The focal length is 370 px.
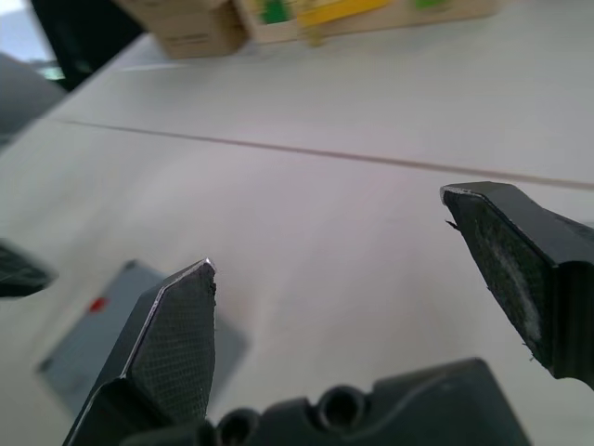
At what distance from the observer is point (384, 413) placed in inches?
1.86

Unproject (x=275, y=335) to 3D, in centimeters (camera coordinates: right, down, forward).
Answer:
(-1.1, 5.8, 18.2)

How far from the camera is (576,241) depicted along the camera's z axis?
62 mm

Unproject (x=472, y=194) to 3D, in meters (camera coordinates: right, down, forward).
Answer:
(0.041, -0.006, 0.084)

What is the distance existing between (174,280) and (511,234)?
7.4cm

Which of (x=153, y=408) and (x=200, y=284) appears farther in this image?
(x=200, y=284)

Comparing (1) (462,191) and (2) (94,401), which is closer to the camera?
(2) (94,401)

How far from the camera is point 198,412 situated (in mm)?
75

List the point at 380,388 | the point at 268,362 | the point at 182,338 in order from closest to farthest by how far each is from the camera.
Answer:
the point at 380,388 < the point at 182,338 < the point at 268,362

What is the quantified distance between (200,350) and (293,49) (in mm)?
387

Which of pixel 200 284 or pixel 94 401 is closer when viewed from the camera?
pixel 94 401

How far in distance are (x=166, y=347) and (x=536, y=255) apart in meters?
0.072

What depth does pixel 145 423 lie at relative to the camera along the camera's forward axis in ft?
0.213

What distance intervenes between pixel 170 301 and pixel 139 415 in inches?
0.94

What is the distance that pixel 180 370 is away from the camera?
7.5 cm

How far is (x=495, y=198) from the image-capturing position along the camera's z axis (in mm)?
77

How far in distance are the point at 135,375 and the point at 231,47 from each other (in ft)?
1.623

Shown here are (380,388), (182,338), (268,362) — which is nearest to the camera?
(380,388)

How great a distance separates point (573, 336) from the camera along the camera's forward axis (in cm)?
6.2

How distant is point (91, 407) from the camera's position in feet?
0.196

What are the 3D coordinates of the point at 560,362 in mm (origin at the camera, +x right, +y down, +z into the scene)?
(47, 26, 65)

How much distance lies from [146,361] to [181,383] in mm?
10

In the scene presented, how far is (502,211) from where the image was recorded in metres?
0.073
